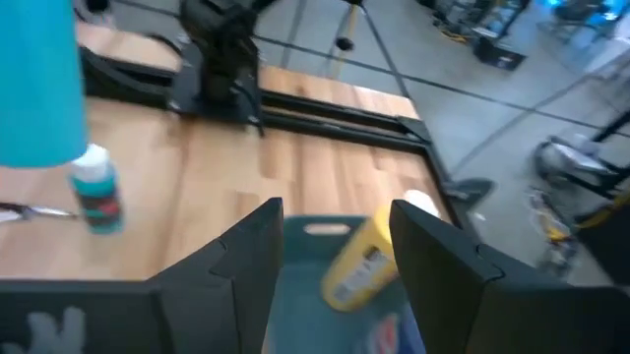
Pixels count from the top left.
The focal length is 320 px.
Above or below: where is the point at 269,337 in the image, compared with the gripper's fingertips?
below
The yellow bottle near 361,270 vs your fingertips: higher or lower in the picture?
lower
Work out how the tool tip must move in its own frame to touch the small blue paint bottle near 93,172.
18.9 cm left / 3.0 cm down / 14.6 cm forward
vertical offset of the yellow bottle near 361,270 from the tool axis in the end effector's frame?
11.7 cm down
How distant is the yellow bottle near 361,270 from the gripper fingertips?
18.2 cm
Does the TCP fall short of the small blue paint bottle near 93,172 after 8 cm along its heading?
yes
